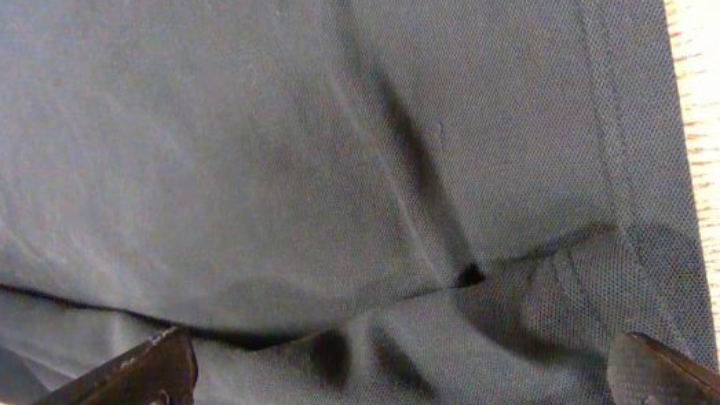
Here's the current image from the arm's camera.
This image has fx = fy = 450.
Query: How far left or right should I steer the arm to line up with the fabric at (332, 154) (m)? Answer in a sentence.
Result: Centering the tool tip on the fabric at (332, 154) calls for a sideways translation of 0.028 m to the left.
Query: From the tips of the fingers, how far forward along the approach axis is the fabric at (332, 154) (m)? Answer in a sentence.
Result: Along the tool axis, the fabric at (332, 154) sits beyond the tool tip by 0.075 m.
